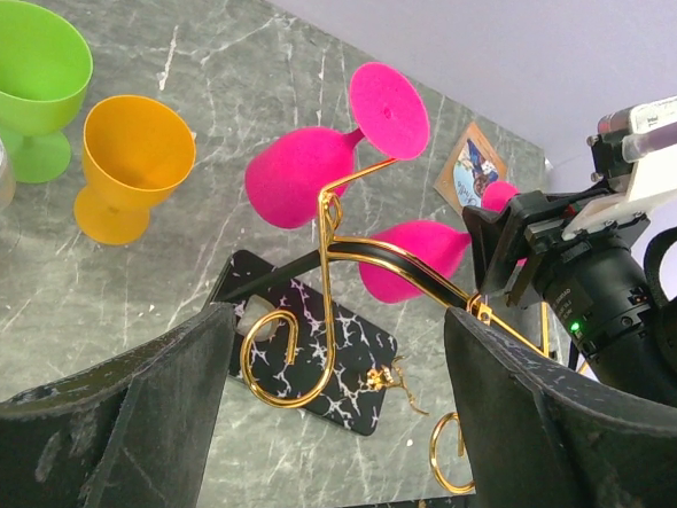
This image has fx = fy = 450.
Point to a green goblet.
28,69
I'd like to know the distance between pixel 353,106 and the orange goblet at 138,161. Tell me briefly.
22.6 cm or so.
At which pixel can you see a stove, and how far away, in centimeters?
I can't tell, because I don't see any stove.
